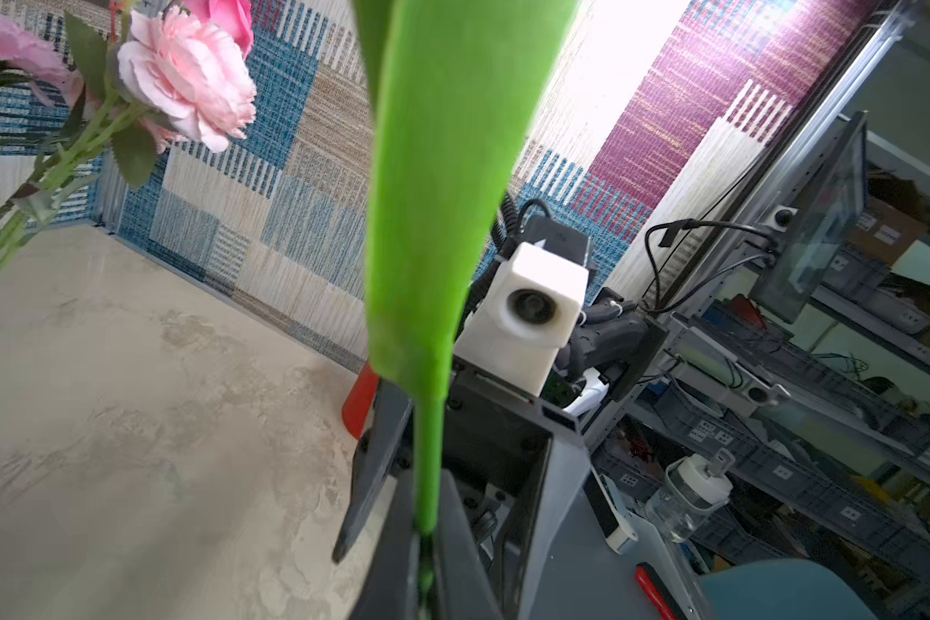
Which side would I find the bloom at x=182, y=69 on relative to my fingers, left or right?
Left.
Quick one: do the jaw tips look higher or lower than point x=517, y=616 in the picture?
Higher.
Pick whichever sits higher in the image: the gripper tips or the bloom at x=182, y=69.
The bloom at x=182, y=69.
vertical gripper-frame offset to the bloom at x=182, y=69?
Up 8.9 cm.
